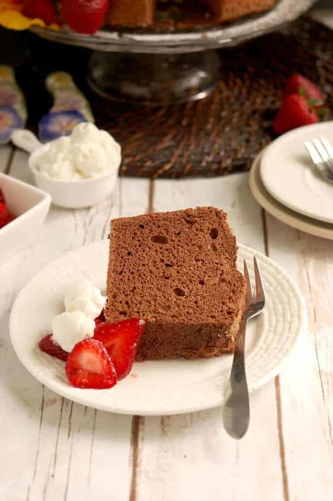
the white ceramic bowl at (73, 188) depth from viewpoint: 35 inches
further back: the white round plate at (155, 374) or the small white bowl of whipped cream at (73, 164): the small white bowl of whipped cream
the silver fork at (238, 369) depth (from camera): 27 inches
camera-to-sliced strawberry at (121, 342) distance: 27 inches
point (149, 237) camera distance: 30 inches
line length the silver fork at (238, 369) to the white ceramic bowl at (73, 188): 11 inches
